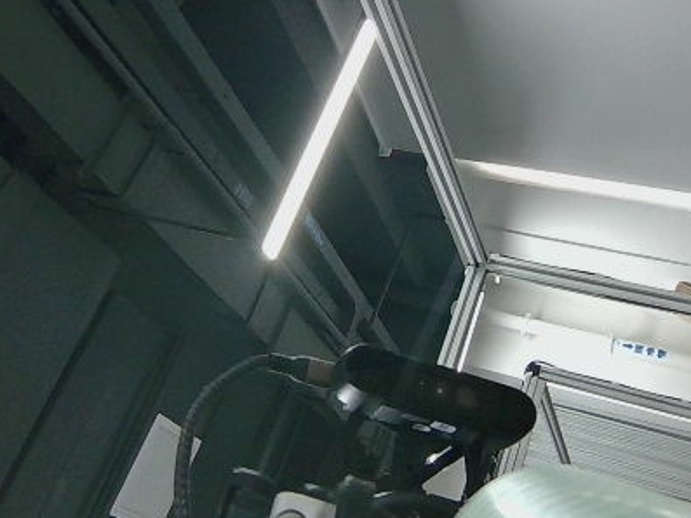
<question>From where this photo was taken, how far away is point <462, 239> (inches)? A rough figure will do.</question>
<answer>57 inches</answer>
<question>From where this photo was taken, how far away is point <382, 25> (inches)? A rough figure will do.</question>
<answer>38 inches</answer>
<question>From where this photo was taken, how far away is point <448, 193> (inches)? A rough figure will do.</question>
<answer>51 inches</answer>
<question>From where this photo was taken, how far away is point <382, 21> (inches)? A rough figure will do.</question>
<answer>37 inches</answer>
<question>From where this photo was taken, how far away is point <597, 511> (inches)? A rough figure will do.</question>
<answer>8 inches</answer>
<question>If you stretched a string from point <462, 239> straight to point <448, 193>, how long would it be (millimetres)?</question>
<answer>167 millimetres</answer>
